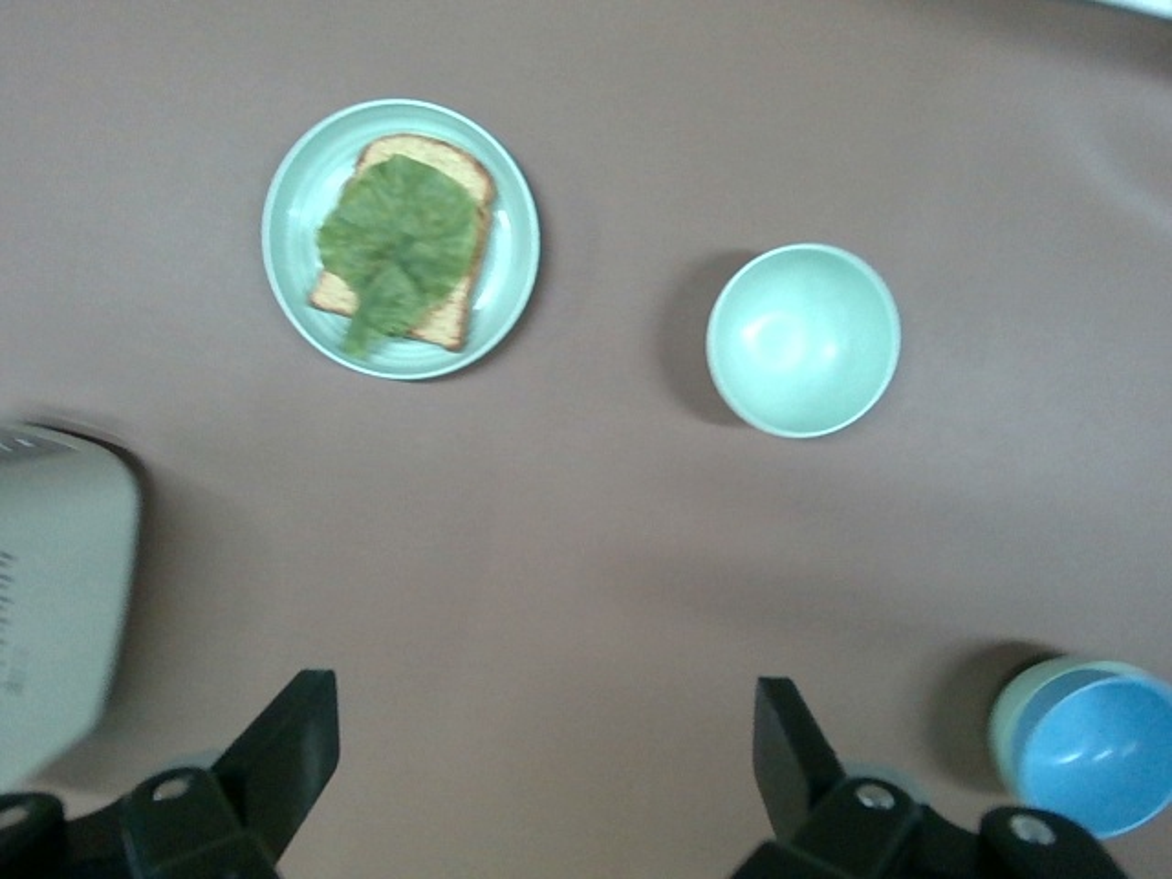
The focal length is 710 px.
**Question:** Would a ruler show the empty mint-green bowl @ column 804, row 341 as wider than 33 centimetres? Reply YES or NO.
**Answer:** NO

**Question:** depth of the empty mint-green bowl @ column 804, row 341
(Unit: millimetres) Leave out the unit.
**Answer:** 544

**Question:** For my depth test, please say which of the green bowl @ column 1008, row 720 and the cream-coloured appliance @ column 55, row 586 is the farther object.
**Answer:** green bowl

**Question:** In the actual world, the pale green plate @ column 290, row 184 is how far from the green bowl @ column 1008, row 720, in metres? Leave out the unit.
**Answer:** 0.684

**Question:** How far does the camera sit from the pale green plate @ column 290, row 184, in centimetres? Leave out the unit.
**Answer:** 51.5

